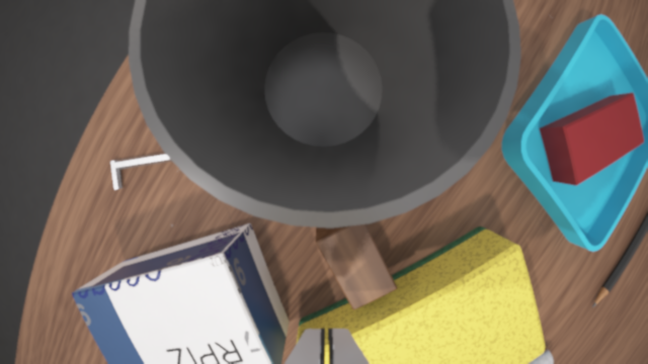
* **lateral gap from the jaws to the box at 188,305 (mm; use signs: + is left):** +50
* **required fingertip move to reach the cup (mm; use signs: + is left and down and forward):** (+0, -88, +47)
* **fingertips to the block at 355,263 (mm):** 33
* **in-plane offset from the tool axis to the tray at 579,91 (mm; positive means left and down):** (-146, -100)
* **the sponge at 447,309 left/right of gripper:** right
